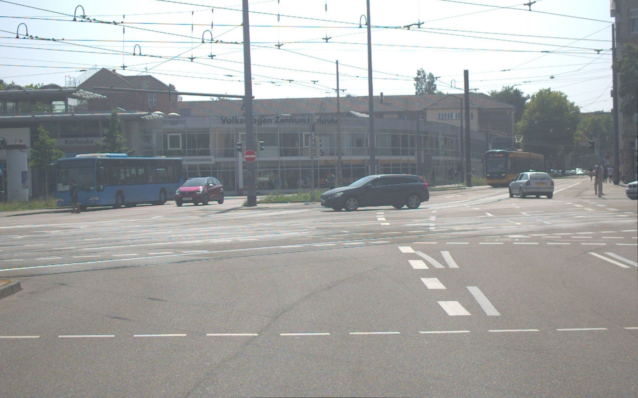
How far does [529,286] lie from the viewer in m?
15.9

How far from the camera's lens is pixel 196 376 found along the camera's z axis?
347 inches

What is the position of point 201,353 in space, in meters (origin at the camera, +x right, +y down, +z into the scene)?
(-1.03, 1.41, 10.16)

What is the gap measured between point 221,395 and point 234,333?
3.19 m

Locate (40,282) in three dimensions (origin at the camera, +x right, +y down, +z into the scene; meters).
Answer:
(-3.96, 1.25, 16.29)

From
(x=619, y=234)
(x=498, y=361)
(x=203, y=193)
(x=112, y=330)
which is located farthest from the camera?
(x=203, y=193)

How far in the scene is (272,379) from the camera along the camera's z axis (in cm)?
865

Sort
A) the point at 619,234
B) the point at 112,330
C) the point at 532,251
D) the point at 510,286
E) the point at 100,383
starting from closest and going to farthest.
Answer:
the point at 100,383 < the point at 112,330 < the point at 510,286 < the point at 532,251 < the point at 619,234

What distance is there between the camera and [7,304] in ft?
44.6

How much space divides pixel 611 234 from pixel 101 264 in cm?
1254

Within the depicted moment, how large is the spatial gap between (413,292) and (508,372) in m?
6.19

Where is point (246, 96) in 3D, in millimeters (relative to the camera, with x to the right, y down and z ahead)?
(-3460, -4805, 55729)

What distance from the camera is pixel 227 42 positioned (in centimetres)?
3236

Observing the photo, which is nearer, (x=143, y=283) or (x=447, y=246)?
(x=143, y=283)

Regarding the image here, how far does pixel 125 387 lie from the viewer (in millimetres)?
8257

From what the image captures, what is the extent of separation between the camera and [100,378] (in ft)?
28.8

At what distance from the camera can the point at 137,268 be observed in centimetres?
1868

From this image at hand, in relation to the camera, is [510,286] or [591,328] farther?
[510,286]

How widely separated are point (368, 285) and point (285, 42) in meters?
18.0

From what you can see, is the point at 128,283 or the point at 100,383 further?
the point at 128,283

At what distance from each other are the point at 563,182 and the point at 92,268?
46137 millimetres

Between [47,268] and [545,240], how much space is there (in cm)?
1086

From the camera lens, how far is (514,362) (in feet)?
31.5
